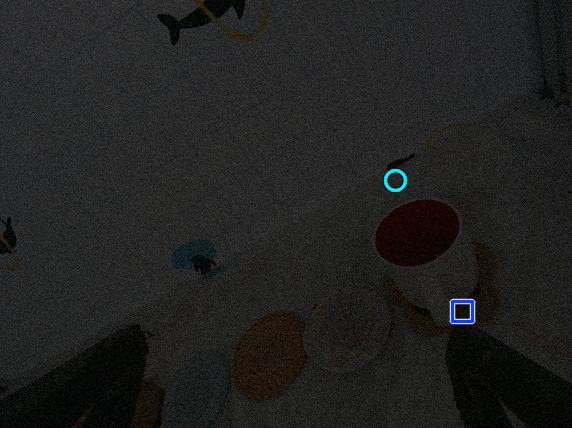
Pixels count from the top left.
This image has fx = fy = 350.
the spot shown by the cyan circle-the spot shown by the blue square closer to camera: the spot shown by the blue square
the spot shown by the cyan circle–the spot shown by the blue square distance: 24.1 cm
